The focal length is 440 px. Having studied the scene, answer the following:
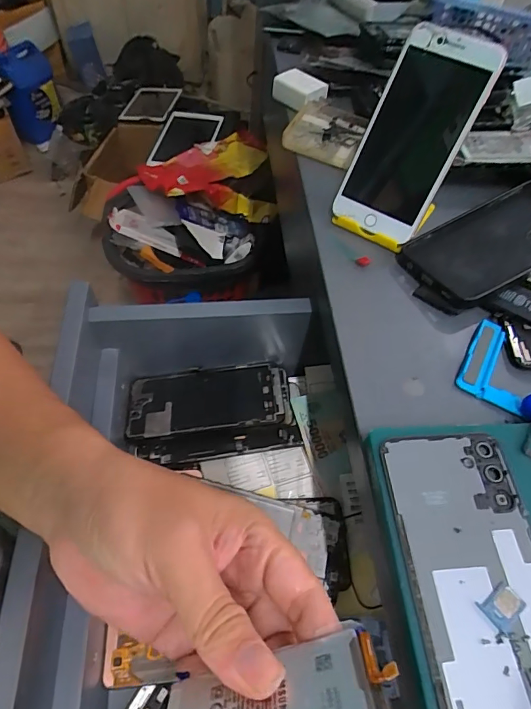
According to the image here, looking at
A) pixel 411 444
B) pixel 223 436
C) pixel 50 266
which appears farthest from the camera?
pixel 50 266

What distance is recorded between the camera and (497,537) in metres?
0.235

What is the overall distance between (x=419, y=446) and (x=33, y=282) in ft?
4.580

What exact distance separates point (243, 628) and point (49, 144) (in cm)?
186.2

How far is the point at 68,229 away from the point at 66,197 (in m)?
0.155

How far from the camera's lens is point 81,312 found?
39.4cm

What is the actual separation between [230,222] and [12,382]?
0.726m

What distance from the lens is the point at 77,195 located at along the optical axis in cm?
127.9

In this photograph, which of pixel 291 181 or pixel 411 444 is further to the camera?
pixel 291 181

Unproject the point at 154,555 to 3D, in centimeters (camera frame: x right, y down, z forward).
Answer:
(-4.7, 8.5, 18.8)

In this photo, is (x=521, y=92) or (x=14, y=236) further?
(x=14, y=236)

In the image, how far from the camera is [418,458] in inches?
10.14

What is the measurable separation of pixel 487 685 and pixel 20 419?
0.271 metres

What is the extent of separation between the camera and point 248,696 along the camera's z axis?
0.165m

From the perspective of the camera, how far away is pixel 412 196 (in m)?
0.364

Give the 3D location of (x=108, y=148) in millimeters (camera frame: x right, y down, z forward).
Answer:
(-471, -615, 1320)

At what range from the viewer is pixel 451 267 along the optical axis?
0.363 metres

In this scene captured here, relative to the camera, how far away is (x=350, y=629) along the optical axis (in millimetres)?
180

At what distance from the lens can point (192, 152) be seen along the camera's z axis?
975 millimetres

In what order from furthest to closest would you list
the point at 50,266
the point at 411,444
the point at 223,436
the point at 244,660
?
the point at 50,266, the point at 223,436, the point at 411,444, the point at 244,660

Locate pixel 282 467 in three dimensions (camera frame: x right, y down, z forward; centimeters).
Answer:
(1.7, 10.9, 42.5)

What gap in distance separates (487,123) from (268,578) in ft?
1.549
